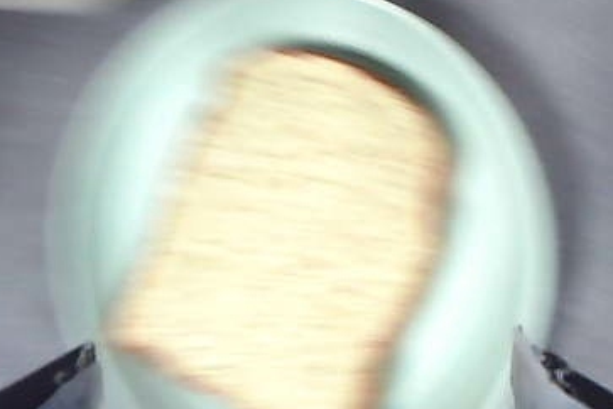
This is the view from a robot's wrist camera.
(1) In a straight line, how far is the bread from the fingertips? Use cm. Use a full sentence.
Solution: The gap between the jaw tips and the bread is about 16.0 centimetres.
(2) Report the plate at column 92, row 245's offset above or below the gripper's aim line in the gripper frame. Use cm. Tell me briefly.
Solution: It's 5.9 centimetres down in the gripper's frame.
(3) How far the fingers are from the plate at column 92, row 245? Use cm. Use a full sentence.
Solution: The Euclidean distance from the gripper fingertips to the plate is 21.9 centimetres.
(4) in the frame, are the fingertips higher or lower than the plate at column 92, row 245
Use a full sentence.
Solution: The fingertips are lower in the frame.
